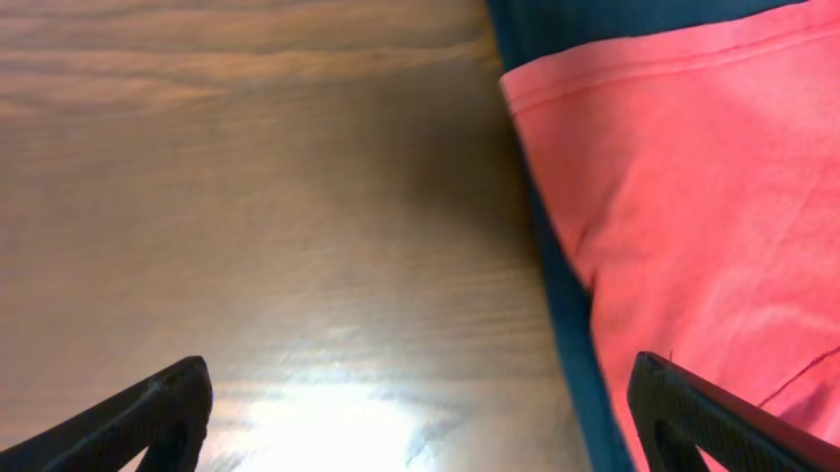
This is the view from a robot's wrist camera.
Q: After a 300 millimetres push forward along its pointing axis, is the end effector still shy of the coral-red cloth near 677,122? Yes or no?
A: no
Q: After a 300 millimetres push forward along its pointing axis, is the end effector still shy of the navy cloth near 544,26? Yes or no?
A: no
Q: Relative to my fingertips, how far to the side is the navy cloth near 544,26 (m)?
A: 0.061 metres right
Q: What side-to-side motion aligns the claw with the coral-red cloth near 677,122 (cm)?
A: 12.2 centimetres right
